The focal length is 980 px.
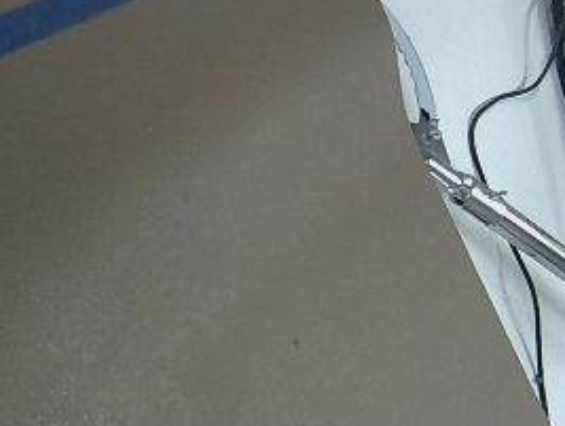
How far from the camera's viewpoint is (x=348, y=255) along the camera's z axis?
34.1 cm

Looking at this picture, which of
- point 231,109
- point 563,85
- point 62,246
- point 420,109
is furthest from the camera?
point 563,85

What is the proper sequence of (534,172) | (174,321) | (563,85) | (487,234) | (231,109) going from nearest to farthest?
1. (174,321)
2. (231,109)
3. (487,234)
4. (534,172)
5. (563,85)

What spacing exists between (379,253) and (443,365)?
0.051m

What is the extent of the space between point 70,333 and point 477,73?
488 millimetres

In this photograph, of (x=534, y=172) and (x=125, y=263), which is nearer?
(x=125, y=263)

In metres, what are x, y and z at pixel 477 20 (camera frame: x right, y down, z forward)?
(0.136, -0.134, 0.699)

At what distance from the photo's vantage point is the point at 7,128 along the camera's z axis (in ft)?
0.809

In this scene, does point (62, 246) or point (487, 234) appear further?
point (487, 234)

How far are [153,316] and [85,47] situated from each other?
77 millimetres

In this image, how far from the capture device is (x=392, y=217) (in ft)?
1.204

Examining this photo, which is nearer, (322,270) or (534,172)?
(322,270)

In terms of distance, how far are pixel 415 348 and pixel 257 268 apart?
84 millimetres

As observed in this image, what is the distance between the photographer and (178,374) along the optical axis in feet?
0.884

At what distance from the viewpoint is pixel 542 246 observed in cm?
62.2

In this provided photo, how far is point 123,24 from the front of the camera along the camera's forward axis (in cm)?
28.7

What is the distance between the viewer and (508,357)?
0.405 meters

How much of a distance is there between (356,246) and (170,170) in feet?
0.285

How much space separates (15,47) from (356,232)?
142 mm

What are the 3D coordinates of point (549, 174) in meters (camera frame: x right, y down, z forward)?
(0.193, -0.027, 0.724)

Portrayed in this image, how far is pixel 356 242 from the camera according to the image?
34.6cm

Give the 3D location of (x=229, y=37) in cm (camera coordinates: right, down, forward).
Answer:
(-1.7, -5.7, 32.1)

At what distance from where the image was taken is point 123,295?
0.261 m
